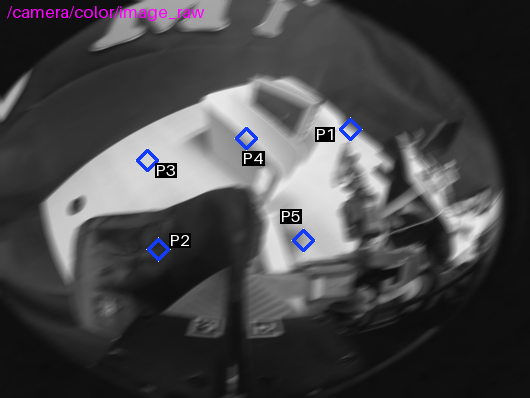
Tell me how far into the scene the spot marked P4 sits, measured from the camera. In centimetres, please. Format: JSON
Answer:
{"result_cm": 29.2}
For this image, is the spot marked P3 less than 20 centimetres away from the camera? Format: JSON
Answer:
{"result": false}
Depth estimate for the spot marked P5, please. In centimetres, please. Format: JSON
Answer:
{"result_cm": 39.1}
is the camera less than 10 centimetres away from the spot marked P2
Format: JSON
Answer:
{"result": false}
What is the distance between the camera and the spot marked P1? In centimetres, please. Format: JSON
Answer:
{"result_cm": 69.9}
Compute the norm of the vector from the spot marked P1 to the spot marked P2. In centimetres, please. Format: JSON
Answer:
{"result_cm": 87.4}
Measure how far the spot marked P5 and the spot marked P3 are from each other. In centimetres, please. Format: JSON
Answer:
{"result_cm": 45.7}
